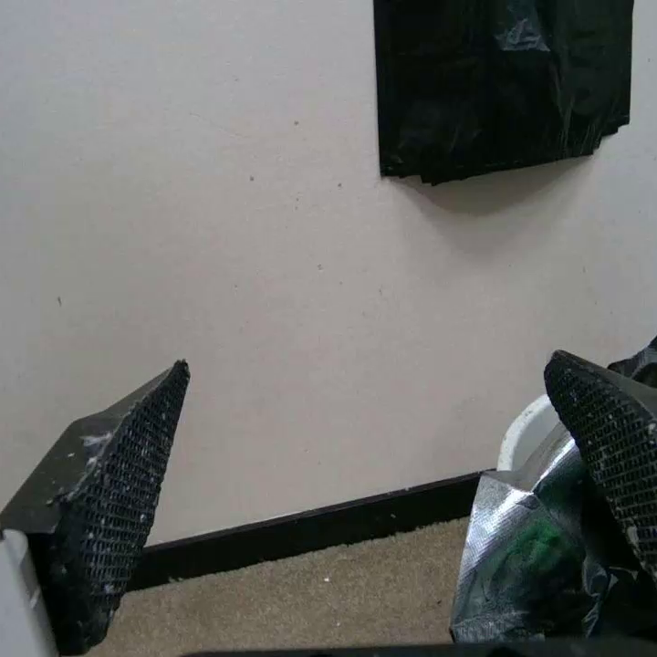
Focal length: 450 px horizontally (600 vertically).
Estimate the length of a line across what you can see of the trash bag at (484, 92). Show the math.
Actual size ≈ 31.3 cm
Edges: (378, 92), (630, 92)
Apparent size = 630 - 378 = 252 px
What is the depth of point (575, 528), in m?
0.225
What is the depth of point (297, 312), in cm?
59.1
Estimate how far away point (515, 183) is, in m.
0.568
